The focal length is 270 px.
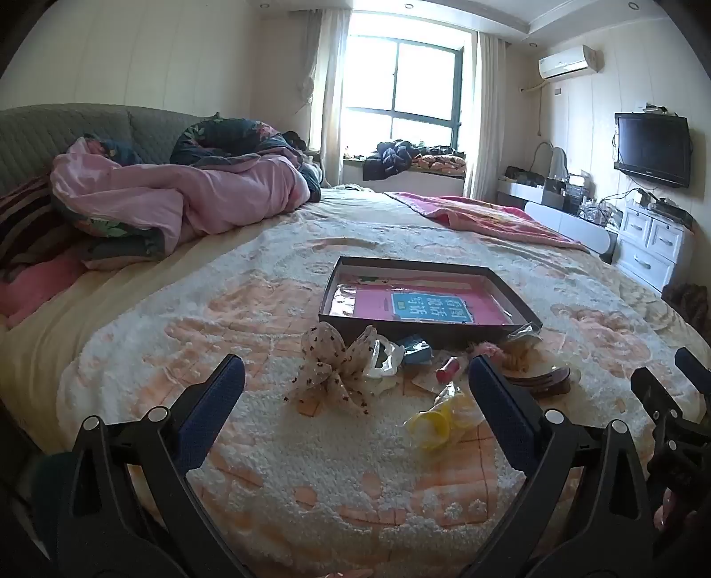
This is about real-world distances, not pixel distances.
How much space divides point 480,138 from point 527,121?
2.715 ft

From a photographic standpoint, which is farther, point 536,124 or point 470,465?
point 536,124

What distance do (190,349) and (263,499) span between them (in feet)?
0.665

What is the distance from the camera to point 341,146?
2.576m

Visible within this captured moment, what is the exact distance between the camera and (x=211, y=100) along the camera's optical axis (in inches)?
67.53

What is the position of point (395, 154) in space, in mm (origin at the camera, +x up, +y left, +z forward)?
(1422, -452, 2756)

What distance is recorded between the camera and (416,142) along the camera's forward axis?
3087 millimetres

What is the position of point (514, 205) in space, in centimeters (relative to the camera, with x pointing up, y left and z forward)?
(83.6, -171.5, 250.2)

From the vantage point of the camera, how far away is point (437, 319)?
38.7 cm

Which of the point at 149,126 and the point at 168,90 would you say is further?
the point at 168,90

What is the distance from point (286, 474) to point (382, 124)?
12.000ft

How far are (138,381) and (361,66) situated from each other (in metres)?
3.851

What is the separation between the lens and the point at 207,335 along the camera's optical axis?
12.10 inches

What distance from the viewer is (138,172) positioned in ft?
1.740

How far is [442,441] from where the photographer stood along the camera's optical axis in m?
0.191

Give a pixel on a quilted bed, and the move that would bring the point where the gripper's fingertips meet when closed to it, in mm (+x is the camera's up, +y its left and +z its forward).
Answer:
(310,467), offset (-106, 33, 43)

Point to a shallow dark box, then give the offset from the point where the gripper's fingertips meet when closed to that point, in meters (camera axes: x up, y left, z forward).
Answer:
(426, 329), offset (-0.019, -0.085, 0.179)

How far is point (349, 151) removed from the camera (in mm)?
2985

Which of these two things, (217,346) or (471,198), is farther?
(471,198)
